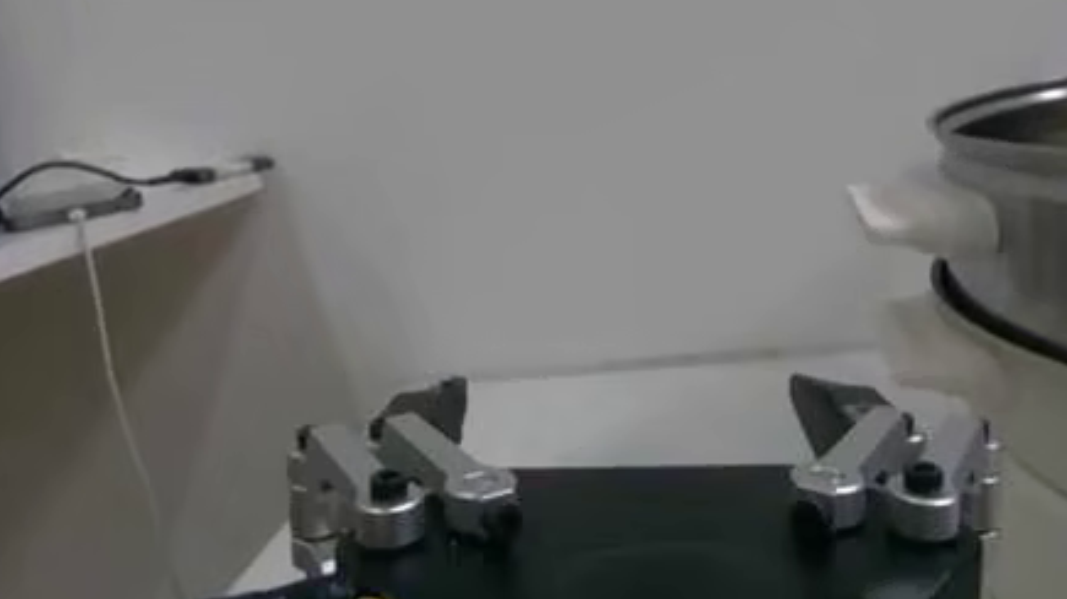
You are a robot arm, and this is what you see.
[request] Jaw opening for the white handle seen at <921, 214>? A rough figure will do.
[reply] The white handle seen at <921, 214>: about 5 cm.
